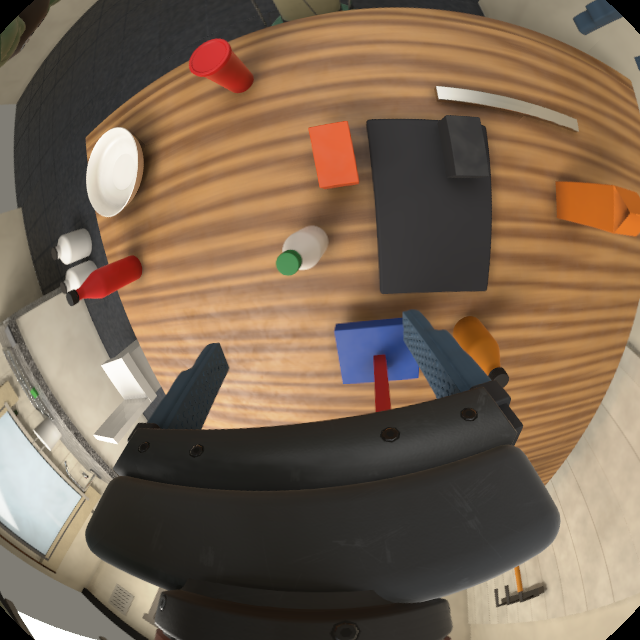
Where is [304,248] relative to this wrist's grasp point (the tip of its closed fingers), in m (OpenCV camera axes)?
(-0.016, -0.110, 0.190)

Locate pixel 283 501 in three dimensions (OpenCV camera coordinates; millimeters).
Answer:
(-7, 36, 43)

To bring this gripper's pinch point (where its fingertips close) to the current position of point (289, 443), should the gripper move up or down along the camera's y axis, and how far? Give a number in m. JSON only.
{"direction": "down", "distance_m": 0.017}

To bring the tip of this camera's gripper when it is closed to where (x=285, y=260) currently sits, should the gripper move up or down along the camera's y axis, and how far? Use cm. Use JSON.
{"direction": "up", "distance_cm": 8.5}

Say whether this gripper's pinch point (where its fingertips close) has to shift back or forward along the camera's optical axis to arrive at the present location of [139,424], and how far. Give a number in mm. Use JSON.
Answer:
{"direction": "back", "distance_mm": 70}

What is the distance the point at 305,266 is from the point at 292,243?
0.126 ft

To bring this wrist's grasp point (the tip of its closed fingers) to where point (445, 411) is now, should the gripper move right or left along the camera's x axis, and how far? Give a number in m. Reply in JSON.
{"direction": "right", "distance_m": 0.037}

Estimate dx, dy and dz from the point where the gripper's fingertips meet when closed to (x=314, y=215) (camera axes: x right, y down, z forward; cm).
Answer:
(-0.5, -20.4, 29.4)

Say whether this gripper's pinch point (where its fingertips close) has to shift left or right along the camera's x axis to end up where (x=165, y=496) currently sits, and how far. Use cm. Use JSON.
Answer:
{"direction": "left", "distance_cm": 3.1}

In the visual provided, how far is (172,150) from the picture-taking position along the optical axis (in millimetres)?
410

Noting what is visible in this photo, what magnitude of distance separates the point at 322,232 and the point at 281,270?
0.160m

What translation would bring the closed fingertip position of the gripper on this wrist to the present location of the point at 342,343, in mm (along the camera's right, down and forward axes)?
(48, 31, 335)

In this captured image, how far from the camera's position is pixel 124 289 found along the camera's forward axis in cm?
58.7

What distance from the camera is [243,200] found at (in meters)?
0.449

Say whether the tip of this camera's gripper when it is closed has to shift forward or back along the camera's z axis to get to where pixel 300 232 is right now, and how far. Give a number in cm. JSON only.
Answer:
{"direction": "forward", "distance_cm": 21.5}

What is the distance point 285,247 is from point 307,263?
0.039 meters

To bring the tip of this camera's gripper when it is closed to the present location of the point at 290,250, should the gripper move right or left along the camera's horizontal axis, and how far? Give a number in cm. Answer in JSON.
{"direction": "left", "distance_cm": 3.2}

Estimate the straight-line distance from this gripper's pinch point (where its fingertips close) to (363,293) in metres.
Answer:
0.365

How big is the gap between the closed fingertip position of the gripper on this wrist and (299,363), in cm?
45.6

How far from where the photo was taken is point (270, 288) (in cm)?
52.4
